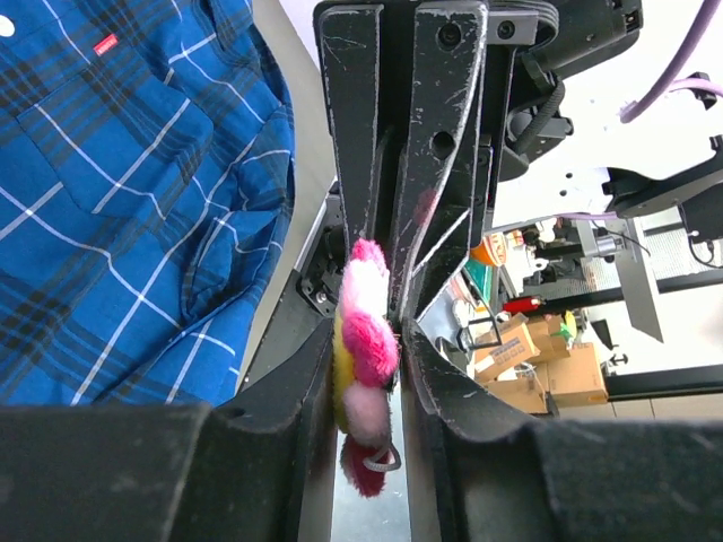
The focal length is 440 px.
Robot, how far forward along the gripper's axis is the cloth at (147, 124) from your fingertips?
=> ~25.8 centimeters
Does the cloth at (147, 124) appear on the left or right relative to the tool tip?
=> left
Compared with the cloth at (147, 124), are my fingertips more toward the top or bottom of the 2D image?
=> bottom
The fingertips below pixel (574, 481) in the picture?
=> no
